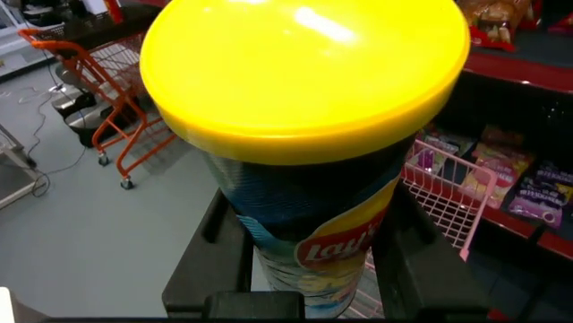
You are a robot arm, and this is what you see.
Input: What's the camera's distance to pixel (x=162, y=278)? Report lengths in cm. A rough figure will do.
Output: 136 cm
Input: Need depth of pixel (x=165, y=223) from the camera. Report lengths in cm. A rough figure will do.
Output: 159 cm
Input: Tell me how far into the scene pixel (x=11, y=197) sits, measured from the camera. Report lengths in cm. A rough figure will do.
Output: 197 cm
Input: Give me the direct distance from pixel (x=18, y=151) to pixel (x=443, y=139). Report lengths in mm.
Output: 2982 mm
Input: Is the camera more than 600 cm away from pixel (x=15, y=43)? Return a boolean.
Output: False
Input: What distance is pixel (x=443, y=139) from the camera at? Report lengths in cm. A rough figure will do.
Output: 101 cm
